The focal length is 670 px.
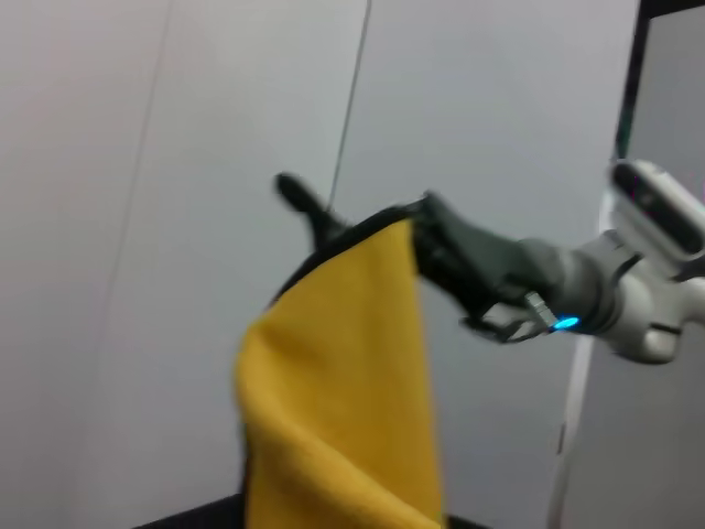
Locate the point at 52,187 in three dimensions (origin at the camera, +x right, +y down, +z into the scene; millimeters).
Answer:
(-271, -74, 626)

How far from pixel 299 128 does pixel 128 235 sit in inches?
12.79

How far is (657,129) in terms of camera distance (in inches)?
58.71

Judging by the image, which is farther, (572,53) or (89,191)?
(572,53)

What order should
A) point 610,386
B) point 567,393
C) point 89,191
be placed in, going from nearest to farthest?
point 89,191, point 567,393, point 610,386

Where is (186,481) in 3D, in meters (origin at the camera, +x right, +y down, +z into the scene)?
(-0.199, 0.267, 0.847)

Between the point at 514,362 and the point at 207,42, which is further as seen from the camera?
the point at 514,362

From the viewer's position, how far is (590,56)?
0.939 meters

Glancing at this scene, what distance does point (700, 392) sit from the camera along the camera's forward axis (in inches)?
52.39

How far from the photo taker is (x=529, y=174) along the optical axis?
94.6cm

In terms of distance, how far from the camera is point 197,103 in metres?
0.764

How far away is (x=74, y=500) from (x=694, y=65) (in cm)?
145.7

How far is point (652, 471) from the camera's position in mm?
1365

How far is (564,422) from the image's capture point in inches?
35.30

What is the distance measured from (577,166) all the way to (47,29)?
0.673m

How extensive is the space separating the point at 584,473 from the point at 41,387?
119.1 centimetres

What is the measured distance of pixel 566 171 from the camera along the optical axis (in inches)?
36.66

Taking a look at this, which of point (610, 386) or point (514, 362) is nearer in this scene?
point (514, 362)

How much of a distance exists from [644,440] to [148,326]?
1084 mm

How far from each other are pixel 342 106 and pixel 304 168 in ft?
0.429

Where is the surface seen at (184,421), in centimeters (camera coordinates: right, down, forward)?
(-19.7, 18.9, 82.8)

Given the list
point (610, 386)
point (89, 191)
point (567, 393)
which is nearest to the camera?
point (89, 191)

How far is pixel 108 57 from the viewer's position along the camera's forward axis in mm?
652
